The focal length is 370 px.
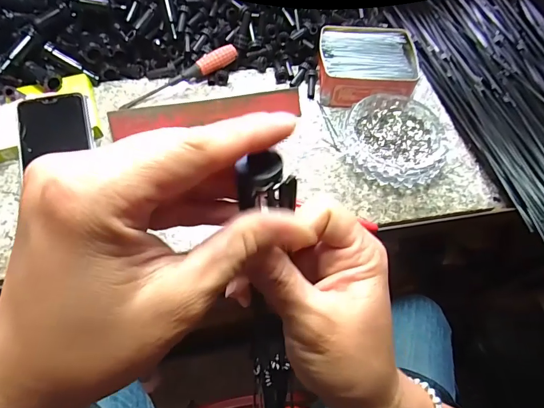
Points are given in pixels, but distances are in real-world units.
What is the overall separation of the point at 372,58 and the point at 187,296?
0.45 m

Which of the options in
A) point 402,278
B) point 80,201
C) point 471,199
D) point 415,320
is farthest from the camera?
point 402,278

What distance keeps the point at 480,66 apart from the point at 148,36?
470mm

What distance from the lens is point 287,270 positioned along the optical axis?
16.8 centimetres

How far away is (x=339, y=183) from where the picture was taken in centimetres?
42.6

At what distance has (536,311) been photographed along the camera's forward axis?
107.9 centimetres

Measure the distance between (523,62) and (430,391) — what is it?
1.657 ft

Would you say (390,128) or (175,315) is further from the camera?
(390,128)

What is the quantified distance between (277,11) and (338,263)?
44.4cm

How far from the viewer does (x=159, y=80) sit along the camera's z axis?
0.50 meters

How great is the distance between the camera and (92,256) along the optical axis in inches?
4.11

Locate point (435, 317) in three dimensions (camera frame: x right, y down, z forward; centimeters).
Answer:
(22.2, 15.5, 49.8)

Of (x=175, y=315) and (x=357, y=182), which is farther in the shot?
(x=357, y=182)

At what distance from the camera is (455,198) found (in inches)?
16.70

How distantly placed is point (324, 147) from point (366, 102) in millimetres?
79

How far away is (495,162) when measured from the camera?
1.500 feet

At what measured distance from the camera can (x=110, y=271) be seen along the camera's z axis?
107mm

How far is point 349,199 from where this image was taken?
0.41 meters

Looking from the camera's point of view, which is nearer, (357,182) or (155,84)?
(357,182)

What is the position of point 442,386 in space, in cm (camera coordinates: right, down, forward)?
(21.3, 22.8, 45.8)

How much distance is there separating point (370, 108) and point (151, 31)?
312mm

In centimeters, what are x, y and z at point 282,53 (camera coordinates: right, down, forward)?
(1.5, -21.3, 51.6)

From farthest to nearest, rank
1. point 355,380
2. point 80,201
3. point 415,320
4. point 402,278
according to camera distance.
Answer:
point 402,278, point 415,320, point 355,380, point 80,201
